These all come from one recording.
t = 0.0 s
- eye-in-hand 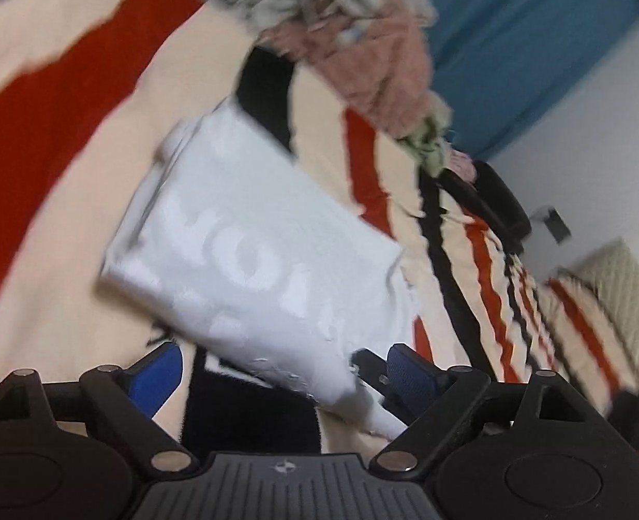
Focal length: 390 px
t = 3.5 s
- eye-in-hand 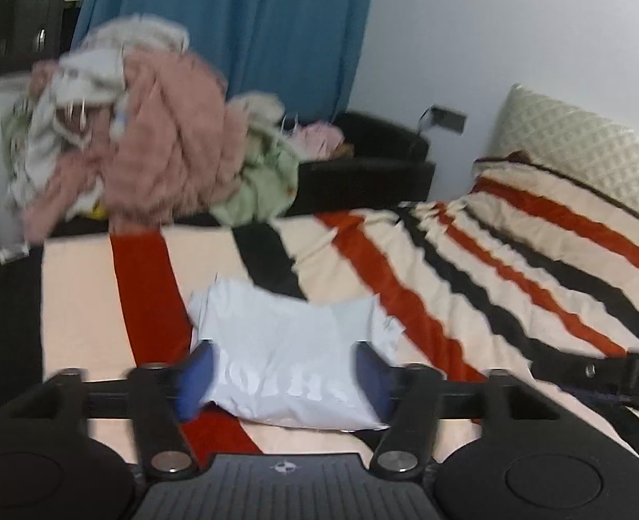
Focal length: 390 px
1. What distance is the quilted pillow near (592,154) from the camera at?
103.1cm
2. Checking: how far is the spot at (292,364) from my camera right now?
43.2cm
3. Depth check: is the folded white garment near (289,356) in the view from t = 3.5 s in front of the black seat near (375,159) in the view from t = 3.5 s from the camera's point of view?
yes
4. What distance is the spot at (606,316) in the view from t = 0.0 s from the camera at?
115.3cm
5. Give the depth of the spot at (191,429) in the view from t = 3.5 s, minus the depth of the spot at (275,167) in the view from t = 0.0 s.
5.8cm
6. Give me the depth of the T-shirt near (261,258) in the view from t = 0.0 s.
21.5cm
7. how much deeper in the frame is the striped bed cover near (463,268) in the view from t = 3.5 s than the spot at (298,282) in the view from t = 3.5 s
17.8cm
